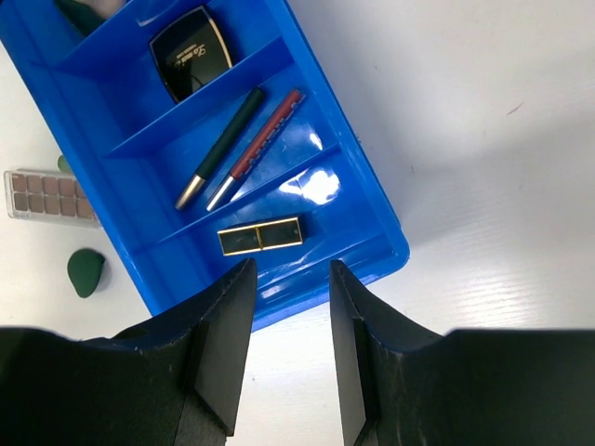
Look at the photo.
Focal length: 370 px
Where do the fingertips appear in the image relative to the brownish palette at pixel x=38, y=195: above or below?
Below.
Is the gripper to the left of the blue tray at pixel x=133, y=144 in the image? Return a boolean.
False
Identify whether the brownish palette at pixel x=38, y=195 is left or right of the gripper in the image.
Left.
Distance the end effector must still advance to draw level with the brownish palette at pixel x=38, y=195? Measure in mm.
185 mm.
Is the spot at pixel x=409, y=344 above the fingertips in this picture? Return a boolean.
False.
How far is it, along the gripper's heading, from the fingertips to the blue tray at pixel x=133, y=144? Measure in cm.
15.4 cm.
